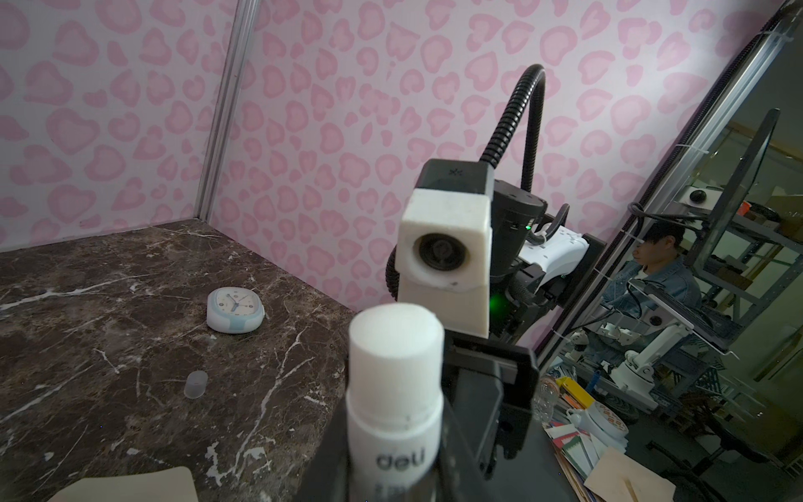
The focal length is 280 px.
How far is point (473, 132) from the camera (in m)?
0.670
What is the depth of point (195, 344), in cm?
47.0
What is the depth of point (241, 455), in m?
0.366
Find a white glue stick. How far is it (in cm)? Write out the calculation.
Location: (383, 356)
Opposite edges: (346, 402), (443, 403)
Span in pixels = sqrt((443 - 346)**2 + (403 - 402)**2) = 97 px
True span ~ 2.2 cm
Distance = focal length * true span / span in pixels = 280 * 2.2 / 97 = 6.4 cm
